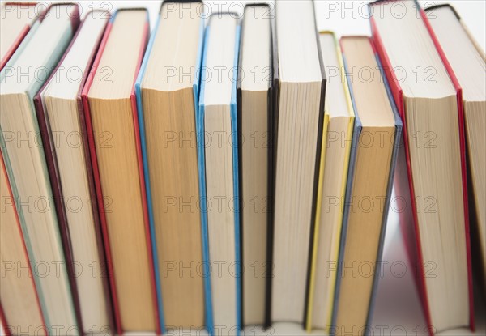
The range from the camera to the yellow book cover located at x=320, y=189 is 56cm.
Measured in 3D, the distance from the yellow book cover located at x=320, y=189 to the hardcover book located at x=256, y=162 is 5cm.
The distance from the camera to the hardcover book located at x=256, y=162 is 56cm.
